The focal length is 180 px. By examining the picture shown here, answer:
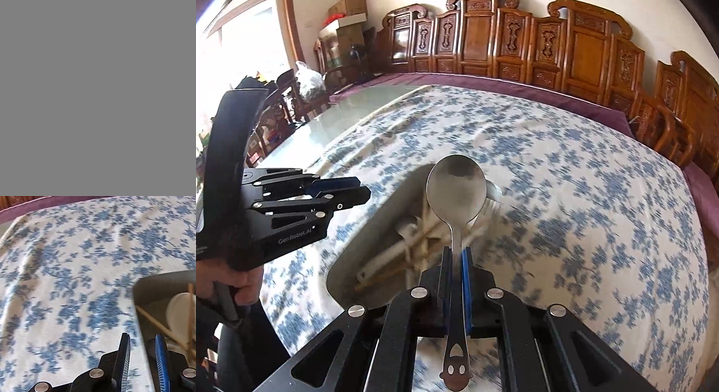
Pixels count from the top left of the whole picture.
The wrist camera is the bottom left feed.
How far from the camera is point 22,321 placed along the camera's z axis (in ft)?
0.920

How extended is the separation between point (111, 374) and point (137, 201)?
545 millimetres

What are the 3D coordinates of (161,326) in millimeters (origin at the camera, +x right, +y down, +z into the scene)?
(76, 40, 207)

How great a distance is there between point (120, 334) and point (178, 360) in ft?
0.488

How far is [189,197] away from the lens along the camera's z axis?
0.502 meters

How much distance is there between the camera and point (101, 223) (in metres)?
0.437

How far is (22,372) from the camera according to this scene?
22.3cm

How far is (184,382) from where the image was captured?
6.9 cm

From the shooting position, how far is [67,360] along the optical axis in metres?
0.224

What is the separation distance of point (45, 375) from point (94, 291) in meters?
0.149

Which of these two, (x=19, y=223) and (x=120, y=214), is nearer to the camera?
(x=120, y=214)

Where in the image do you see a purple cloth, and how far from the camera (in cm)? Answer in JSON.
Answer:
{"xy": [85, 196], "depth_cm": 91.8}

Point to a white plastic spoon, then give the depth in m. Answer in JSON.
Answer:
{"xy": [177, 311], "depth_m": 0.206}

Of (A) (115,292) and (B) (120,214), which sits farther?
(B) (120,214)

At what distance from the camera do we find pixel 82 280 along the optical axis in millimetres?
313

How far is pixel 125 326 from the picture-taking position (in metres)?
0.241

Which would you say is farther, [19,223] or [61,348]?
[19,223]

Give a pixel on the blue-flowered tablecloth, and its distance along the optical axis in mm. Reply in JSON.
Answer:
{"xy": [61, 270], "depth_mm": 340}

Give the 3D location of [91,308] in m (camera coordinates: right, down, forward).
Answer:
(-0.010, 0.022, 0.271)

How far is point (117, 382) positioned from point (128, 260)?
271mm
